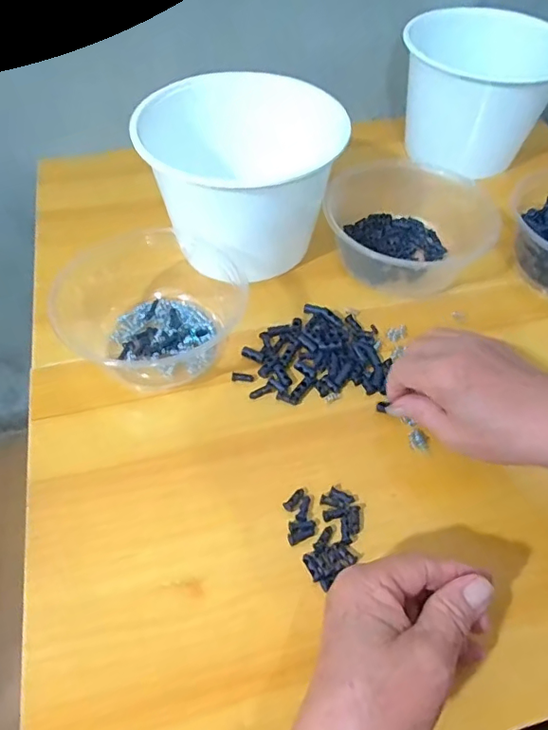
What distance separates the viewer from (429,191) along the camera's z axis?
1.571 ft

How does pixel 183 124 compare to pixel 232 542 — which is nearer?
pixel 232 542

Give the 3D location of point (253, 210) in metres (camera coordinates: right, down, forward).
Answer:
(-0.015, -0.117, 0.402)

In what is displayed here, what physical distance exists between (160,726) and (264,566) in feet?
0.305

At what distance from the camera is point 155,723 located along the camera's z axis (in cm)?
26.3

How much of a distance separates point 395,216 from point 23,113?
42.3 centimetres

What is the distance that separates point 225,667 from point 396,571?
107mm

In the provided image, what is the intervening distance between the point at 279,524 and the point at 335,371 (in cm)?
12.2

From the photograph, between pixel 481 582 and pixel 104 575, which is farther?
pixel 104 575

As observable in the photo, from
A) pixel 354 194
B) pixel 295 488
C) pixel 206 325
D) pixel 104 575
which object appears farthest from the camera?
pixel 354 194

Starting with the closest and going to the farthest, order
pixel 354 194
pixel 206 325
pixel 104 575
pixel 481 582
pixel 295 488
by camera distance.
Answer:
pixel 481 582 < pixel 104 575 < pixel 295 488 < pixel 206 325 < pixel 354 194

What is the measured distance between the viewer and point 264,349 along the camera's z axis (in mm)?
406

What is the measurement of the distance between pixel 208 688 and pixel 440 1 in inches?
23.93

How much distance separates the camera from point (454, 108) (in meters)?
0.507

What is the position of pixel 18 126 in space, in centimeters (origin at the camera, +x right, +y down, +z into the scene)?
(-28.2, -26.4, 58.5)

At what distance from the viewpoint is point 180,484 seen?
346mm

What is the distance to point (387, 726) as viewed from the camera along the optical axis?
0.206 m

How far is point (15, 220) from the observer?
2.061 feet

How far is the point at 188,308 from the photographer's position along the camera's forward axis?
42.2 cm

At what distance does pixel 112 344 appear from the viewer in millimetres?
403

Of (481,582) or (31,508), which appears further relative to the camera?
(31,508)

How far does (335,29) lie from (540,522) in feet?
1.601

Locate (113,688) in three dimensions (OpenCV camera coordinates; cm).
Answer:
(-8.1, 16.3, 26.7)
